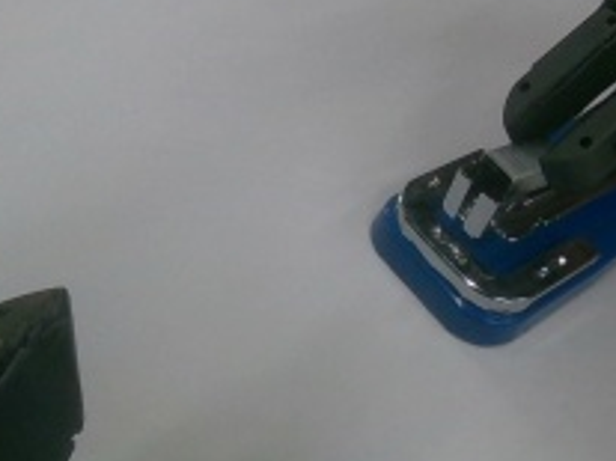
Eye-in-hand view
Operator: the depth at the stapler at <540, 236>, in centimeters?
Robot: Somewhere near 19.5 centimeters.
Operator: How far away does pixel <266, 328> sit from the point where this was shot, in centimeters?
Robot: Approximately 18.3 centimeters.
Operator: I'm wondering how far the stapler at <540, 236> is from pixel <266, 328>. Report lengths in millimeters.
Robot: Straight line: 86 millimeters.
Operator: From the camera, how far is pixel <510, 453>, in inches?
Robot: Maybe 6.6 inches.
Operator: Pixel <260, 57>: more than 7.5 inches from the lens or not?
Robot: yes
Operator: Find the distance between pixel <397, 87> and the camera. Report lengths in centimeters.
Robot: Pixel <397, 87> sits about 26.5 centimeters away.
